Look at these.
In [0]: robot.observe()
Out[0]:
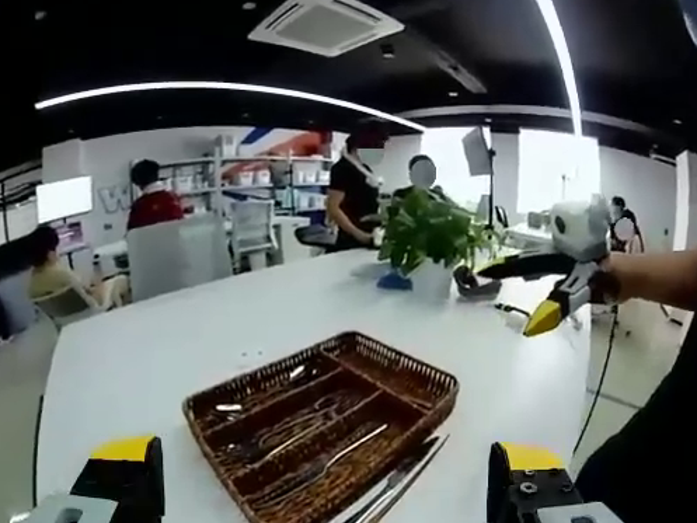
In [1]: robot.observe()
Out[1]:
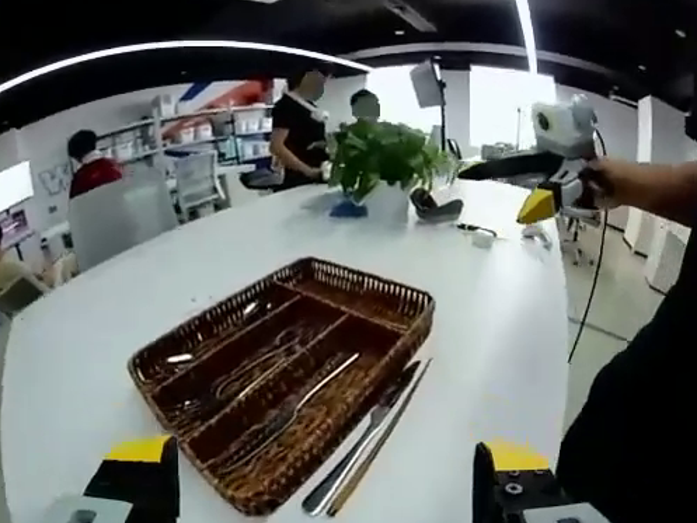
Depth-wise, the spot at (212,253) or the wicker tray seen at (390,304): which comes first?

the wicker tray seen at (390,304)

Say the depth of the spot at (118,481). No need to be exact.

5 centimeters

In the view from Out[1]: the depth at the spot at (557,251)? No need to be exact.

69 centimeters

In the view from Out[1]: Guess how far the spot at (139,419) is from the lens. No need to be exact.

25 centimeters

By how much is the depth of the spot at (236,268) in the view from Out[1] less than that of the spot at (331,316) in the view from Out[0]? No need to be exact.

15 centimeters

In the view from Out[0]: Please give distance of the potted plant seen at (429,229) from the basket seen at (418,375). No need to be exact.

46 centimeters

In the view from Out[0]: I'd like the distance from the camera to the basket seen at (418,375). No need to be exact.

46 centimeters

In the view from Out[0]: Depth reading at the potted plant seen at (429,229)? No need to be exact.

81 centimeters

